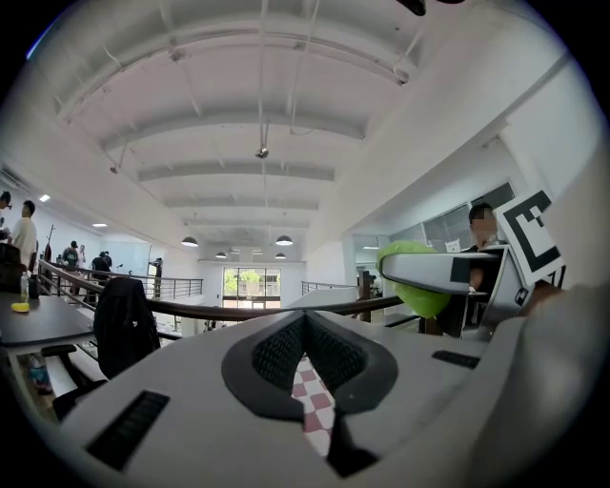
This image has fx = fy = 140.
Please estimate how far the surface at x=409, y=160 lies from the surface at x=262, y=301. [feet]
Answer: 23.8 feet.
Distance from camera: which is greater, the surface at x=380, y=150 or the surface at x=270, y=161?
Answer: The surface at x=270, y=161.
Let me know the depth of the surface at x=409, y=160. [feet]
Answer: 4.2 feet.
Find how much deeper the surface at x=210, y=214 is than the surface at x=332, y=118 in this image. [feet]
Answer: 9.2 feet.
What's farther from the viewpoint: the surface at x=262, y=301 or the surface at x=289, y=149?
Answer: The surface at x=262, y=301.
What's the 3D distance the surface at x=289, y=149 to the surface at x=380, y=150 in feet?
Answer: 5.6 feet.
